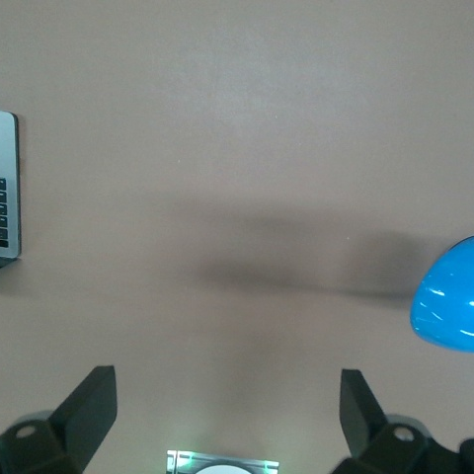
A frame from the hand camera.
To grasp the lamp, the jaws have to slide right.
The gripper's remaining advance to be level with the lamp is 0.170m.
